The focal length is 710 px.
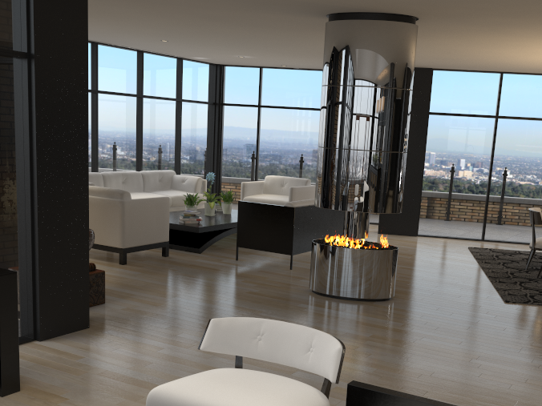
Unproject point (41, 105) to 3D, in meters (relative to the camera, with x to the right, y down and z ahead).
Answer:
(-1.59, -0.67, 5.09)

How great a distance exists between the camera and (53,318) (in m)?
5.31

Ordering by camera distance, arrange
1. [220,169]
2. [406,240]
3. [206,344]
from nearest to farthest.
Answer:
[206,344]
[406,240]
[220,169]

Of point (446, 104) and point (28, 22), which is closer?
point (28, 22)

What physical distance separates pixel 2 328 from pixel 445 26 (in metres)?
5.20

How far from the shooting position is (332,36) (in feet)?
22.7

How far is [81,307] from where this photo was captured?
5543mm

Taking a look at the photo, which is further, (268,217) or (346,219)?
(268,217)

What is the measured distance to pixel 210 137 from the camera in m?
13.5

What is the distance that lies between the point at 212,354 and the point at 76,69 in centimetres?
229

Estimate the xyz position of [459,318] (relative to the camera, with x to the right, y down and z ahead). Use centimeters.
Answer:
(176, 108, 650)

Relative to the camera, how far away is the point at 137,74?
11739 millimetres

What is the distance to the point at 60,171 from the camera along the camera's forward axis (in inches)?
208

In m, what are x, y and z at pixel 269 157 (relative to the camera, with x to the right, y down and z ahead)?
(-0.02, -0.85, 13.49)

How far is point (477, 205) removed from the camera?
461 inches

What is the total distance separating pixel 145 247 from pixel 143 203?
542 millimetres

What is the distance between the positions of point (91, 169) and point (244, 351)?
26.2 feet

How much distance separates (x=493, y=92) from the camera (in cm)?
1152

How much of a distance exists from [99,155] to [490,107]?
6246 millimetres

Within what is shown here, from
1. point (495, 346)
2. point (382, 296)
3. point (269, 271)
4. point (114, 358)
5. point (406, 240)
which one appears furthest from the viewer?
point (406, 240)

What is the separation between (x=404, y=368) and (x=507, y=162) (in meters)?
7.44

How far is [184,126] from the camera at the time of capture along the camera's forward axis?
42.1 ft
